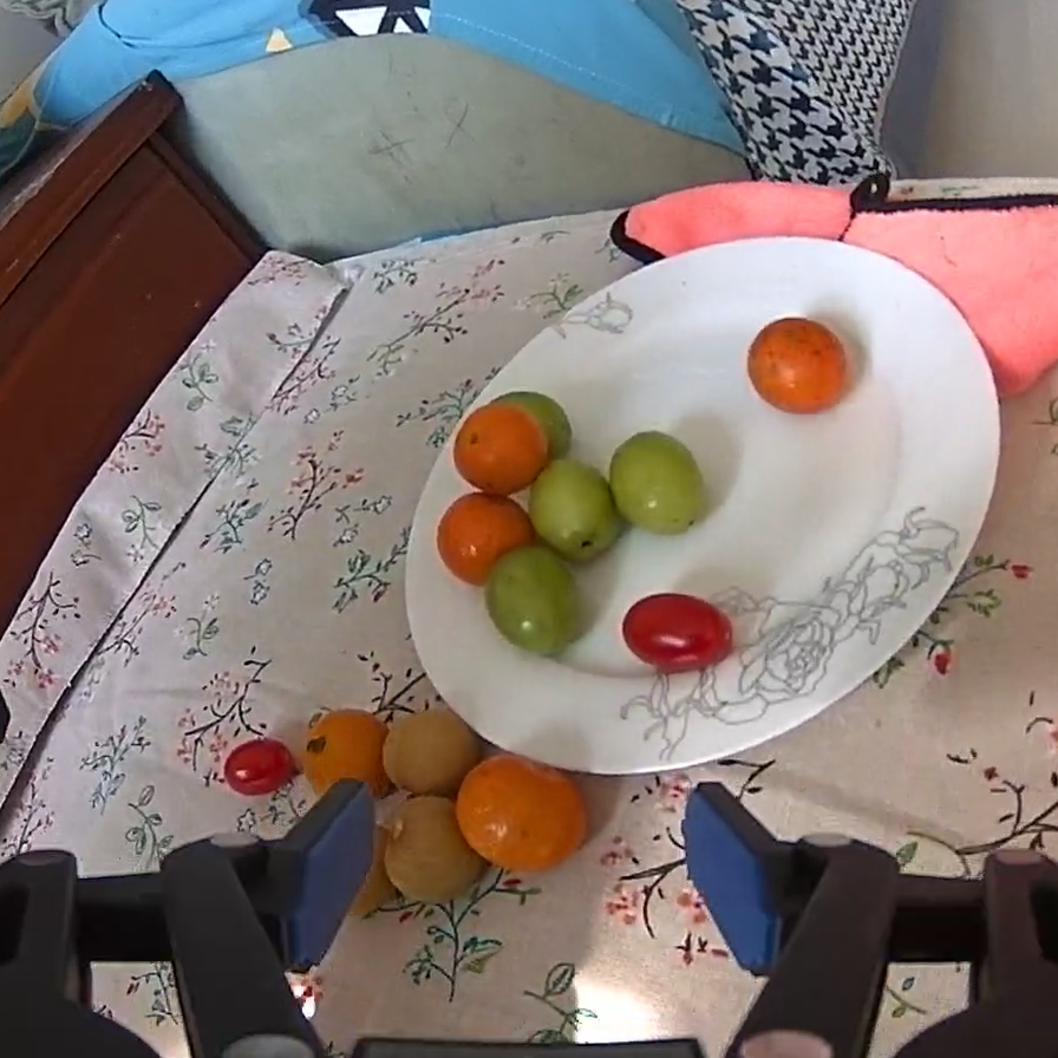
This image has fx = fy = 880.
To keep the part of the round white ceramic plate at (x=842, y=521) in view, which half of the photo should you cover, the left or right?
A) right
B) left
B)
If the robot must leave behind whichever item appears nearer the top of the photo, which of the cherry tomato at (x=678, y=633) or the small orange at (x=521, y=809) does it take?
A) the cherry tomato
B) the small orange
B)
Which image direction, left or right, takes a centred tool toward the round white ceramic plate at (x=842, y=521)?
A) right
B) left
A)
